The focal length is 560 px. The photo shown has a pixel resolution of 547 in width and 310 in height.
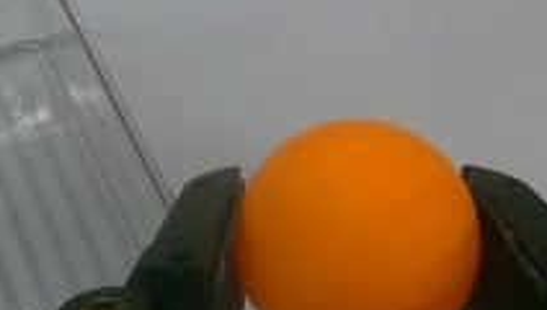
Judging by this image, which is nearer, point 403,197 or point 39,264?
point 403,197

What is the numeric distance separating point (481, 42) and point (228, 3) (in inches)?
5.39

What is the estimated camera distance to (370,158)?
0.072 metres

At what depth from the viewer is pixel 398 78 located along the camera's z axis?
10.93 inches

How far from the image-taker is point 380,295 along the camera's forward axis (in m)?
0.068

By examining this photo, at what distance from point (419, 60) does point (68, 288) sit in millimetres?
197

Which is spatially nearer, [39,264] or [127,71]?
[39,264]

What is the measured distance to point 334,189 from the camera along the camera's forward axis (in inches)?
2.73

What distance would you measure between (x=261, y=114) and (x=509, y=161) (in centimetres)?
11.8

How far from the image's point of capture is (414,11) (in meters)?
0.308

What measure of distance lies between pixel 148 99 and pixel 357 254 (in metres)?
0.196

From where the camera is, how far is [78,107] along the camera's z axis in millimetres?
241

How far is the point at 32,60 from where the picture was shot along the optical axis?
0.250 meters

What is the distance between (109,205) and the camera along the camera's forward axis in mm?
218

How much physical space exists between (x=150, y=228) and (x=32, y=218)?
43mm

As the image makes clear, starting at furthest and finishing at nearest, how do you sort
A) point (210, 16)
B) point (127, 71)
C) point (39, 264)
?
point (210, 16)
point (127, 71)
point (39, 264)

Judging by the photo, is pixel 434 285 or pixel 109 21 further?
pixel 109 21

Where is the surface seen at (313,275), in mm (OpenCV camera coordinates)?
(5, 15, 69)

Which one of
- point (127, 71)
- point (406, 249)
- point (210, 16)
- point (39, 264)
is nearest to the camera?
point (406, 249)

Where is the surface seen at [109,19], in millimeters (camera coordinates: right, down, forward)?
(-77, -64, 271)

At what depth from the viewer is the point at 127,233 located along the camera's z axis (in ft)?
0.696

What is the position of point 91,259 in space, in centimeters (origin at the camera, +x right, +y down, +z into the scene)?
(-6.6, 3.8, 20.5)

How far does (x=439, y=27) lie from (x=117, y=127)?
0.179m
